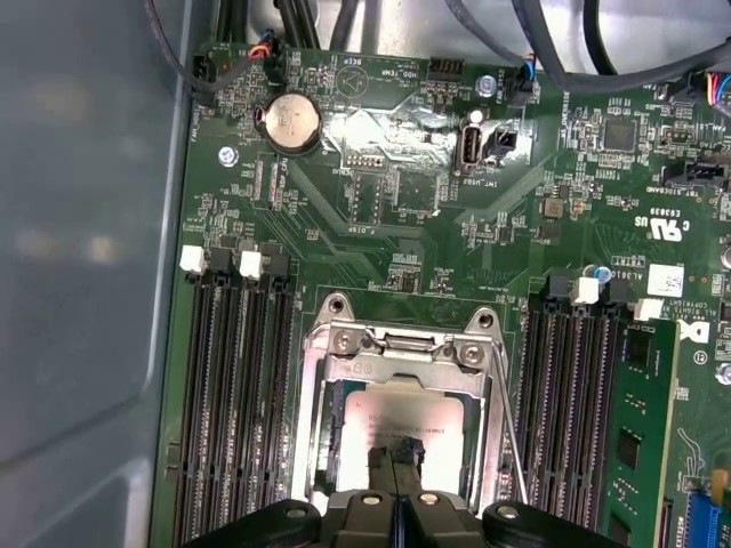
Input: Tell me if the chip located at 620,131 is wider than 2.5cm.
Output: no
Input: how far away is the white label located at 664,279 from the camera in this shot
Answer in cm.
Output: 17.1cm
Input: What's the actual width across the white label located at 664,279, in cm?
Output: 1.3cm
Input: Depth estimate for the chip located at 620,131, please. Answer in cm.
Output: 17.1cm
